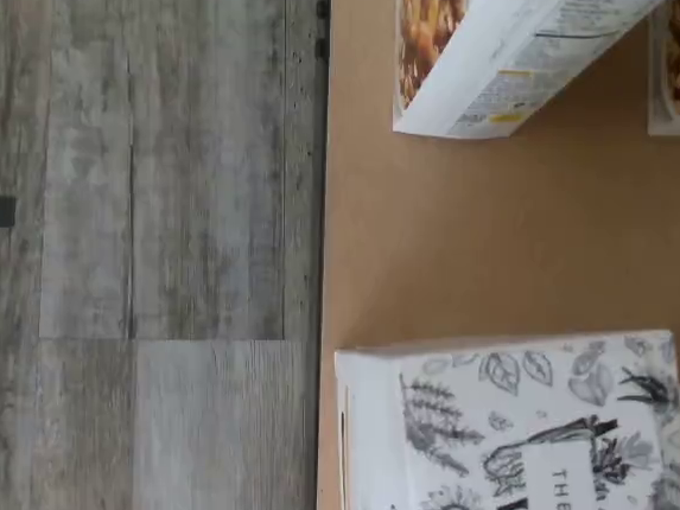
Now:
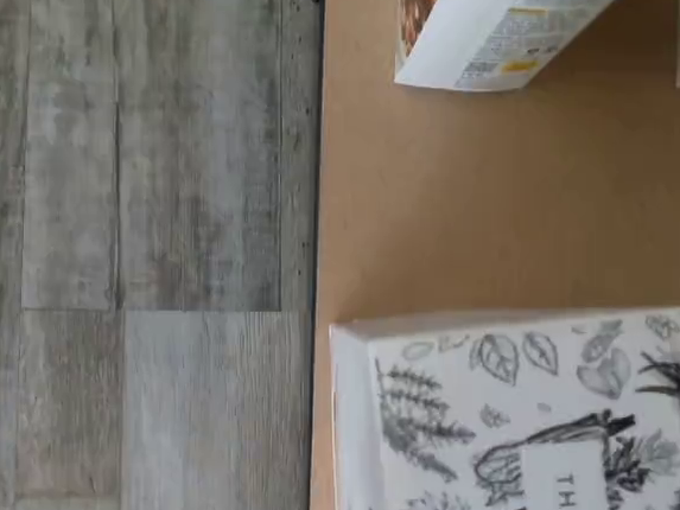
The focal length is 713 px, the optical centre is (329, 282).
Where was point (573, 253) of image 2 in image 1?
[557, 285]
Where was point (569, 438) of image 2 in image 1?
[562, 438]
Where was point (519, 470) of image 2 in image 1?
[521, 466]
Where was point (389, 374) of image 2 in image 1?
[411, 386]
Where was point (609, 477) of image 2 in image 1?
[596, 471]
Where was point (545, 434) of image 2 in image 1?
[542, 436]
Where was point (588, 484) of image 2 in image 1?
[578, 477]
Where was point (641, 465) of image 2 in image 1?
[623, 461]
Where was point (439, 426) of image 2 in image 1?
[454, 430]
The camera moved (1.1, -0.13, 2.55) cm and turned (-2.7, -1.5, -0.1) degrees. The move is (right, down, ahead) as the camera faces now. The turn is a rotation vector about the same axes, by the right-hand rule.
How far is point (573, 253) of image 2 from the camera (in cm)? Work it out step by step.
Same point in image 1: (557, 285)
Lens distortion: small
Without the rotation = (557, 285) rotated by (2.7, 1.5, 0.1) degrees = (578, 252)
Shift in x = 578 − 573 = 5 px, too small to triangulate
Depth by eye ≈ 31.7 cm
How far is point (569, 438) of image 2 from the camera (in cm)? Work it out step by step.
Same point in image 1: (562, 438)
Lens distortion: small
Without the rotation = (562, 438) rotated by (2.7, 1.5, 0.1) degrees = (580, 405)
Shift in y = 405 − 438 = -33 px
Pixels from centre = 405 − 282 = 123 px
Depth = (focal length × move down − pixels from centre × move ahead) ÷ shift = (713 × (-0.13) − 123 × 2.55) ÷ (-33) = (-92.69 − 313.65) ÷ (-33) = -406.34 ÷ (-33) = 12.3 cm
